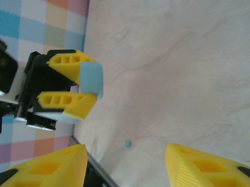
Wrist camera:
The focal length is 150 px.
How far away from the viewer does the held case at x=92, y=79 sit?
approx. 16.9 cm
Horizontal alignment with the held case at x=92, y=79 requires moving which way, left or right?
left
